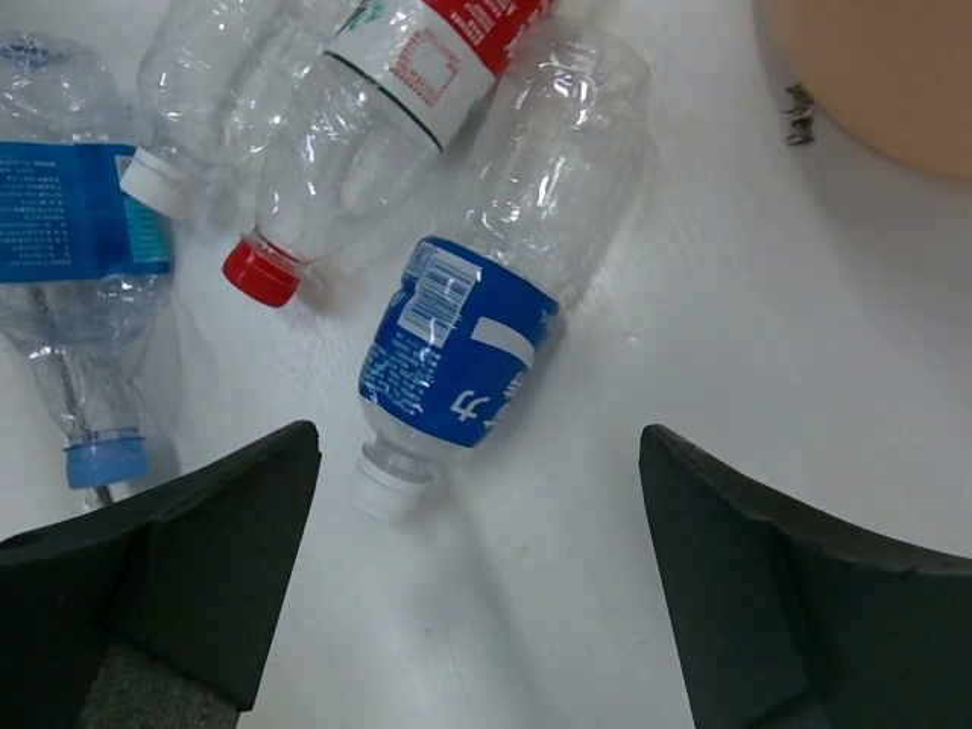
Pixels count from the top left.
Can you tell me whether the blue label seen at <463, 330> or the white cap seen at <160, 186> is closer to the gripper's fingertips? The blue label.
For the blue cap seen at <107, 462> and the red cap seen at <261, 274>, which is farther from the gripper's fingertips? The blue cap.
